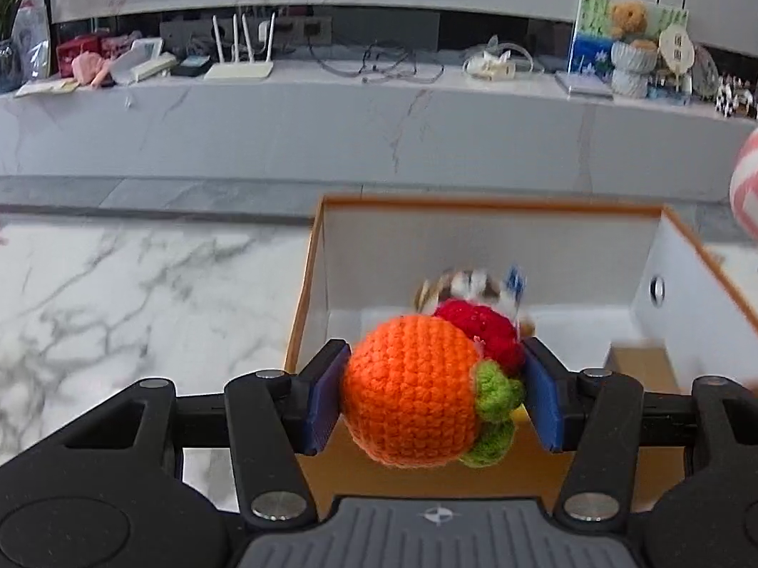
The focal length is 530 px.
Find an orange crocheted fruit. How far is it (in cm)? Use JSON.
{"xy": [408, 383], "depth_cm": 11.8}
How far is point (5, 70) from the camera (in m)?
1.298
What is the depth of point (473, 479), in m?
0.253
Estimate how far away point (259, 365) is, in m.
0.392
